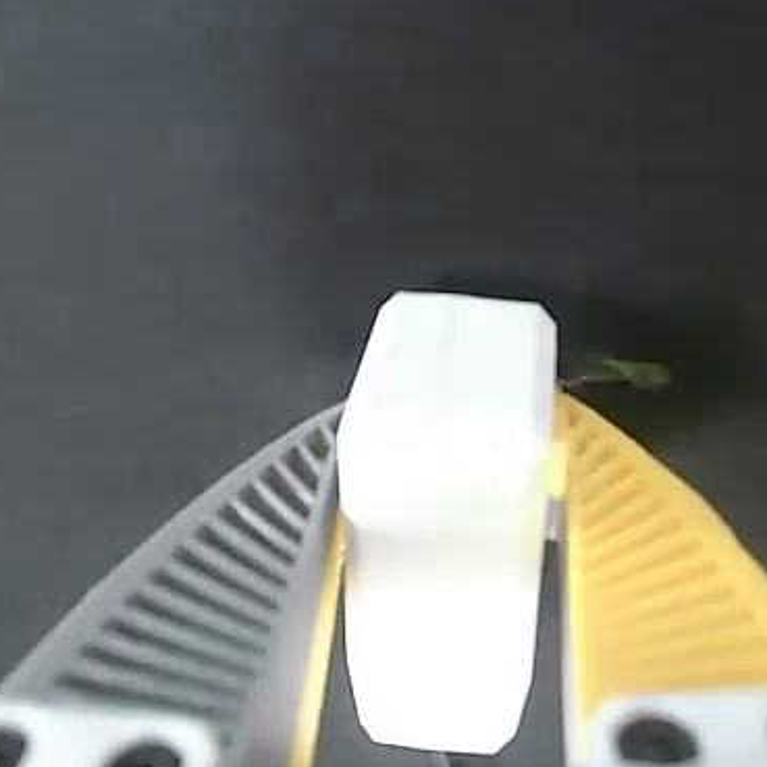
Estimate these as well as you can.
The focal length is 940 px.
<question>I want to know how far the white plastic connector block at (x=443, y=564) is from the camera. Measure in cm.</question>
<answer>10.5</answer>
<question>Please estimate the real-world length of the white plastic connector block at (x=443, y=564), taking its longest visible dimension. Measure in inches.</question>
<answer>2.3</answer>
